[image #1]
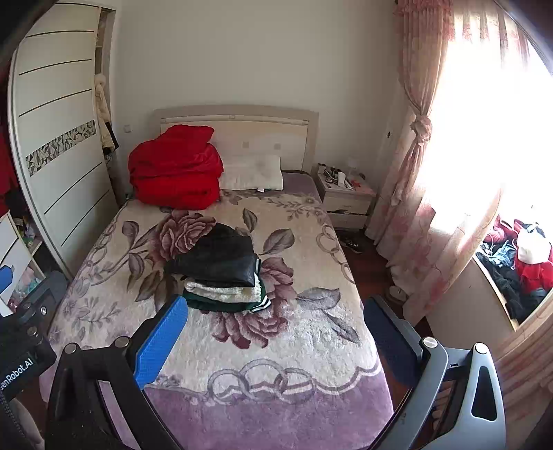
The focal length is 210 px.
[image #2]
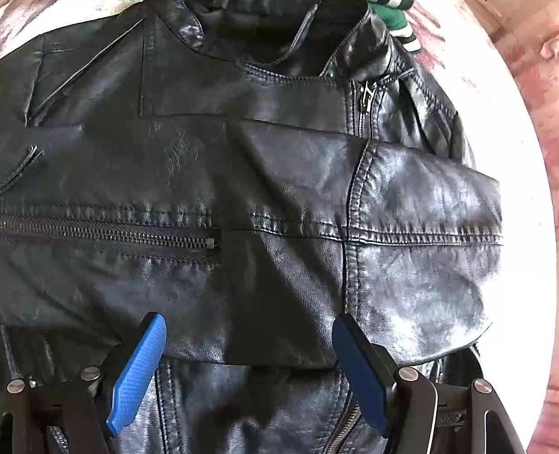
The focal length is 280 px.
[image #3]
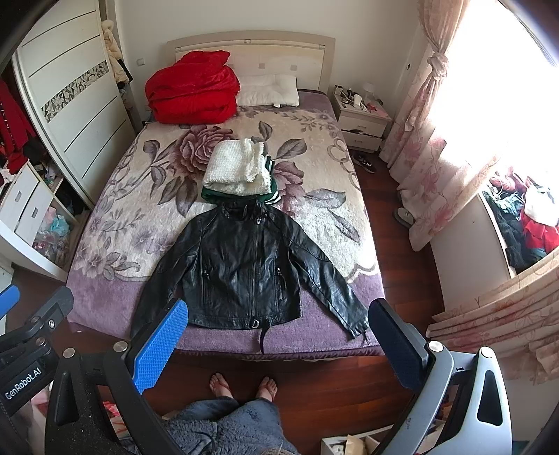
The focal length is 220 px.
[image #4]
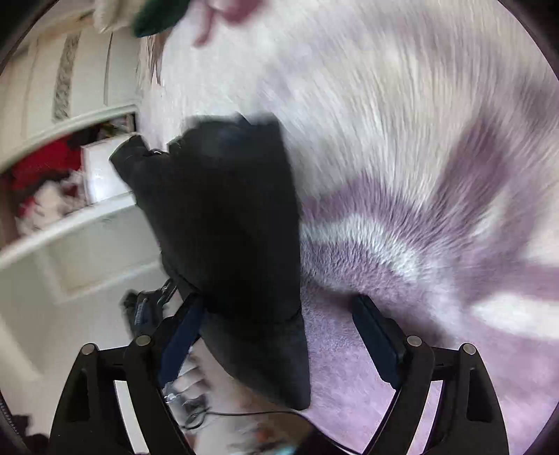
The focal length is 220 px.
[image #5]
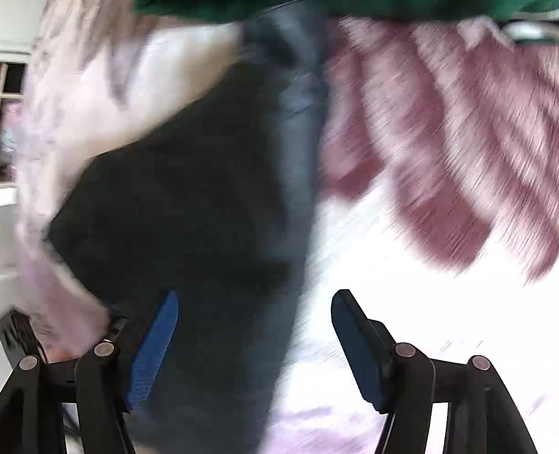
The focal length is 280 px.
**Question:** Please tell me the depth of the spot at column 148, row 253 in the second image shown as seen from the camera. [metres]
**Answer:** The image puts the spot at column 148, row 253 in the second image shown at a depth of 0.13 metres.

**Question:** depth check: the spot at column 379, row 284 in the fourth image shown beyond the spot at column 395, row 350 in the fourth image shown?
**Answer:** Yes.

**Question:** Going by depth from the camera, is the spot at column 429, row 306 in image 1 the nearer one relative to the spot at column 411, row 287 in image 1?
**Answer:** Yes.

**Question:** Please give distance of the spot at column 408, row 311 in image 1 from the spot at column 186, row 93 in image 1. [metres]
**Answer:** distance from the spot at column 408, row 311 in image 1 to the spot at column 186, row 93 in image 1 is roughly 2.42 metres

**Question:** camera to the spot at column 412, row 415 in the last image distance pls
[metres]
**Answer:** The depth of the spot at column 412, row 415 in the last image is 0.05 metres.

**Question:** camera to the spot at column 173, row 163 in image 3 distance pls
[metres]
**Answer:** The image puts the spot at column 173, row 163 in image 3 at a depth of 0.60 metres.

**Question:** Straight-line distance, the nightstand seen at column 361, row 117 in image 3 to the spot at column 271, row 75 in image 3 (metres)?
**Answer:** The direct distance between the nightstand seen at column 361, row 117 in image 3 and the spot at column 271, row 75 in image 3 works out to 0.48 metres.

